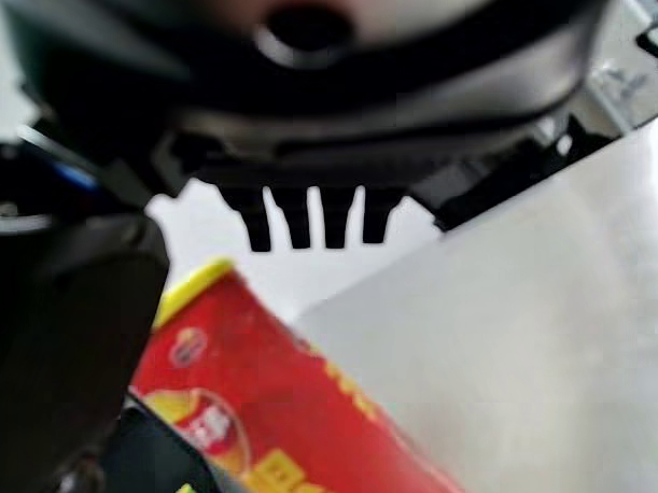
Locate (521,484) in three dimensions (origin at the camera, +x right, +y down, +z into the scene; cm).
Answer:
(12.5, 15.5, 20.5)

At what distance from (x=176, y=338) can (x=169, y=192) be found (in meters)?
0.09

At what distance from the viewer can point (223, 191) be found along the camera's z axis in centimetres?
10.4

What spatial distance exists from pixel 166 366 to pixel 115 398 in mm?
64

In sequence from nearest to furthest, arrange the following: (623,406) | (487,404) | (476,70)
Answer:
(476,70) < (623,406) < (487,404)

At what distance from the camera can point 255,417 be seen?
0.13 metres

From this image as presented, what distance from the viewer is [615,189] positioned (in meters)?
0.38

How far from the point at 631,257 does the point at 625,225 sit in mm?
56

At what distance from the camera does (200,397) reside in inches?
5.14

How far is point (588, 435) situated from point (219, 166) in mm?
262

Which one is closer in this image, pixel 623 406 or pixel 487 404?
pixel 623 406

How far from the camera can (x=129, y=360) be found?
71mm

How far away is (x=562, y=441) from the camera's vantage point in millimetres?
207

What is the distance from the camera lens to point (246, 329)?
13.6 cm

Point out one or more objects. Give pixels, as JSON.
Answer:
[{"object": "red can", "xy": [305, 421]}]

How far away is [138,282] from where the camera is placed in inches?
2.55

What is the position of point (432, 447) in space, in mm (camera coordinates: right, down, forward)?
(92, 179, 284)

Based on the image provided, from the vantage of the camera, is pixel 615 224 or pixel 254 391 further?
pixel 615 224
